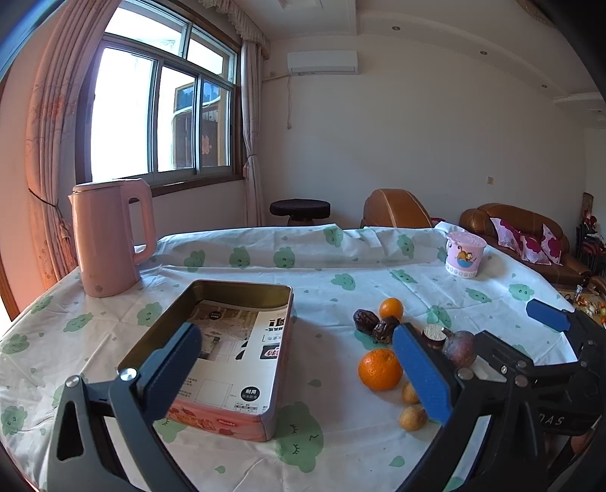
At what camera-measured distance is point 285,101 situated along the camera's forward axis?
2229 millimetres

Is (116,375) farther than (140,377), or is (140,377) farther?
(116,375)

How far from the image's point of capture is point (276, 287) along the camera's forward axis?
1.037 ft

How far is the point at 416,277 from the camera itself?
430 mm

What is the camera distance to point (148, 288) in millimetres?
374

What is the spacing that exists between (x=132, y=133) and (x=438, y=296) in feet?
5.44

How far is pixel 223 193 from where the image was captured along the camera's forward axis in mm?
2021

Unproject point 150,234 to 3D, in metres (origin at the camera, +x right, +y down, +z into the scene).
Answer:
(-0.287, -0.049, 0.390)

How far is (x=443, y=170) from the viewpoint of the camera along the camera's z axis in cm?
212.5

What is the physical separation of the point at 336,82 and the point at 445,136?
4.577ft

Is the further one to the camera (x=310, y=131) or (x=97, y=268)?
(x=310, y=131)

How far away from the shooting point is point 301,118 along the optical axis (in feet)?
7.47

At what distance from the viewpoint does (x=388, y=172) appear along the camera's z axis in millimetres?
2304

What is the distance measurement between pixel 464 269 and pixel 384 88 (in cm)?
253.3

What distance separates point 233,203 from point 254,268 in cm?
192.8

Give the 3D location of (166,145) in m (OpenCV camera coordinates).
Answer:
(-0.949, -0.828, 1.343)

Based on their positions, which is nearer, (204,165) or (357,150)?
(204,165)

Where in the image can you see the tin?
(282, 363)
